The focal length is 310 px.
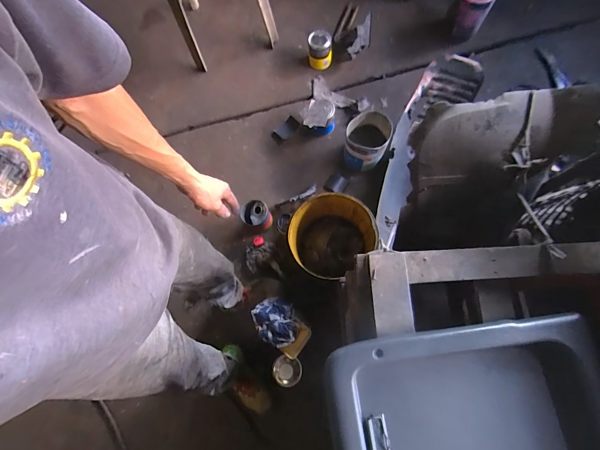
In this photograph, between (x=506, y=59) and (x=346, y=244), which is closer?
(x=346, y=244)

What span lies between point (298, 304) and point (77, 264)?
0.941m

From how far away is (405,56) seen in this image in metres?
1.357

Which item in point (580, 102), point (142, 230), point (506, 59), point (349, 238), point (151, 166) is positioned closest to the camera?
point (142, 230)

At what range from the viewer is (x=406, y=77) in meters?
1.295

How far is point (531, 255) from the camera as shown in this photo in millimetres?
527

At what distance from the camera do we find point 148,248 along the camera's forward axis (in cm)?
41.0

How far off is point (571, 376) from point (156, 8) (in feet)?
6.687

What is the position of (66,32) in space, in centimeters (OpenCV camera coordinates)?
(-18.0, -14.8, 23.5)

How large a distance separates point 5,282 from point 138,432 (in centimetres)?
125.1

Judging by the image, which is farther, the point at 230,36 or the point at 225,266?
the point at 230,36

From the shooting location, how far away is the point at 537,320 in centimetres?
47.5

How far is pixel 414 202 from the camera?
0.695 metres

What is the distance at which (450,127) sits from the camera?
2.019 feet

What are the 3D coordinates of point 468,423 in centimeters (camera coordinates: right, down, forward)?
(26.1, 30.6, 47.1)

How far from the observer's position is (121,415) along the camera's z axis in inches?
44.57

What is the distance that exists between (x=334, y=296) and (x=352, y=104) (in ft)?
2.704

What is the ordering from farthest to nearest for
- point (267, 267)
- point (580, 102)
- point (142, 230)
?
1. point (267, 267)
2. point (580, 102)
3. point (142, 230)

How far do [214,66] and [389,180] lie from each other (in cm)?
97.2

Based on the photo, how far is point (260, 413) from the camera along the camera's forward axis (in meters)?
1.038

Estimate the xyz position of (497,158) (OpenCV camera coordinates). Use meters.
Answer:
(0.395, -0.134, 0.612)

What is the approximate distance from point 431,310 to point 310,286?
0.455m

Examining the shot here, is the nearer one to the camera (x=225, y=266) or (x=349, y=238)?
(x=225, y=266)
